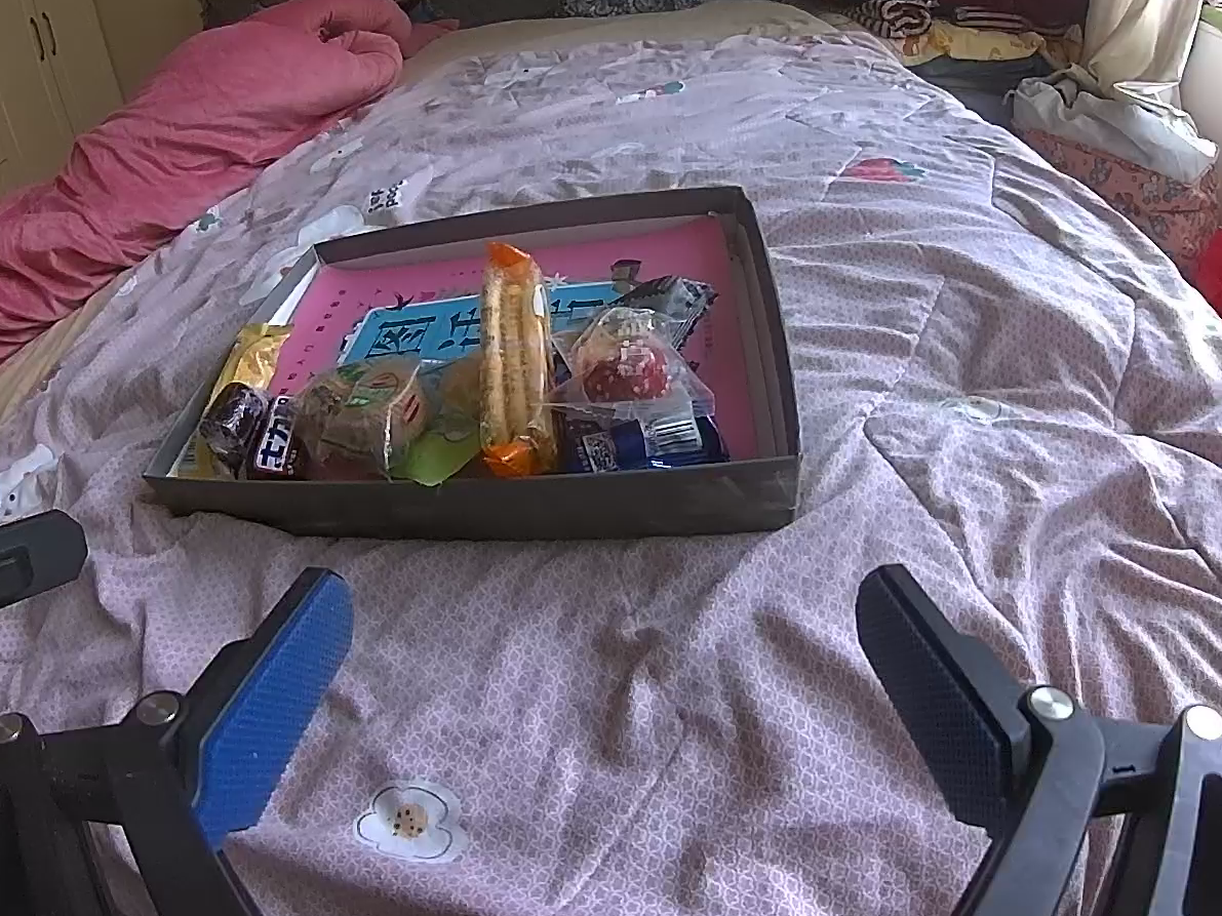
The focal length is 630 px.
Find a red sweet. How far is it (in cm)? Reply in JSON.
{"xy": [629, 375], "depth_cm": 21.7}
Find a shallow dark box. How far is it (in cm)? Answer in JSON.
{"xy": [732, 496], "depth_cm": 21.2}
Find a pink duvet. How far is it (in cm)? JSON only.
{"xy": [253, 88], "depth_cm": 69.1}
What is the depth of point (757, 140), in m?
0.544
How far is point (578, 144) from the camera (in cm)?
59.0
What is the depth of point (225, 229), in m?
0.587
